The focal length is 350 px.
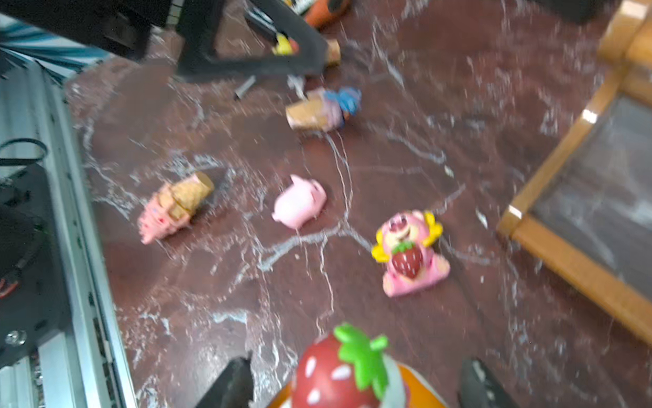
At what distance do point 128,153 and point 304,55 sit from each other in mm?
319

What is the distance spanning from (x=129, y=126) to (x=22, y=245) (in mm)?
154

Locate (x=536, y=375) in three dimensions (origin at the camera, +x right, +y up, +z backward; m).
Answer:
(0.142, -0.106, -0.235)

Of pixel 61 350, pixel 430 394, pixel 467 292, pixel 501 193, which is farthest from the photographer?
pixel 61 350

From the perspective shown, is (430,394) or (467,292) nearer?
(430,394)

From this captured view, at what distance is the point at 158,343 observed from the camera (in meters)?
0.307

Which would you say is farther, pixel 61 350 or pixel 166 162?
pixel 166 162

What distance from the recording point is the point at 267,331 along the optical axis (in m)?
0.290

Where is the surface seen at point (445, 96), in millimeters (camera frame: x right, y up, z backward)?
(125, 104, -350)

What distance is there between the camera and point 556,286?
0.253 meters

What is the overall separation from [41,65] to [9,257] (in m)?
0.343

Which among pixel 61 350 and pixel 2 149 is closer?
pixel 61 350

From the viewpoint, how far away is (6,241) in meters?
0.333

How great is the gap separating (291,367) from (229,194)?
6.37 inches

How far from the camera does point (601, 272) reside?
8.96 inches

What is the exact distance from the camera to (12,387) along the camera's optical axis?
0.315 m

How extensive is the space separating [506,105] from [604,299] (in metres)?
0.184

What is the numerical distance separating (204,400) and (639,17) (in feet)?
0.668

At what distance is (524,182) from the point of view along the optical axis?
29.2 cm

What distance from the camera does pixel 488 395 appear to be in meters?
0.073

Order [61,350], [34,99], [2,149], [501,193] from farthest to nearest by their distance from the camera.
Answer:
[34,99], [2,149], [61,350], [501,193]

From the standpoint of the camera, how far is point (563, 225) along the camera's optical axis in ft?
0.879

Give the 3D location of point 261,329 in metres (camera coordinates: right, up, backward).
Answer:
(-0.050, -0.091, -0.292)
